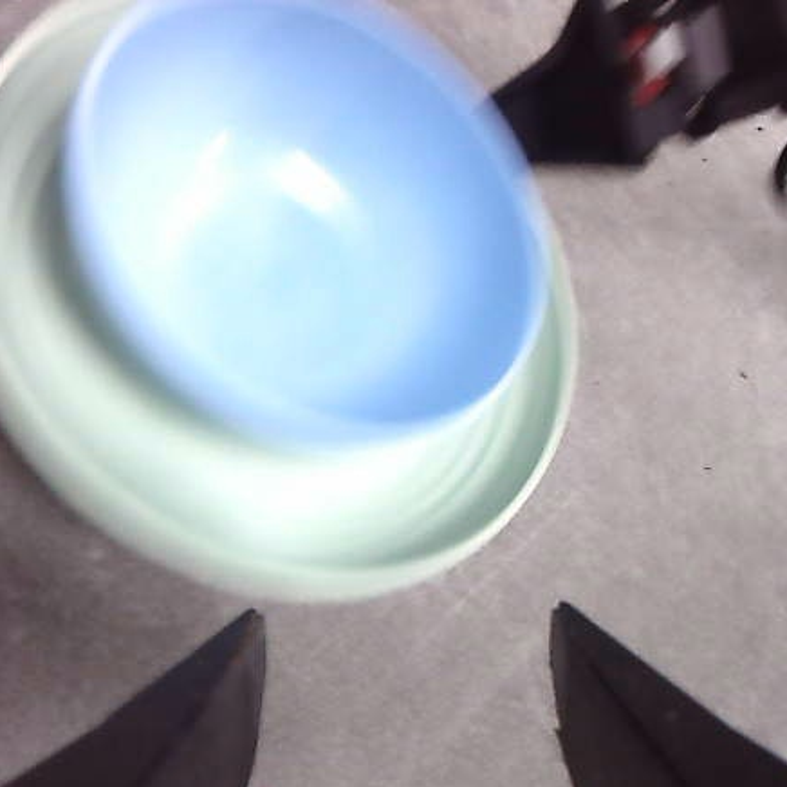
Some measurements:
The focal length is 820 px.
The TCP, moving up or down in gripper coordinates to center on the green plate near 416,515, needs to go 0.07 m down.
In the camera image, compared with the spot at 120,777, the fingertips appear higher.
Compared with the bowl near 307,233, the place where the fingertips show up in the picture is lower.
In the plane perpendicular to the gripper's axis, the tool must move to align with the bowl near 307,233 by 0.04 m to the left and 0.04 m up.
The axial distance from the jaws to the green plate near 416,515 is 0.18 m.
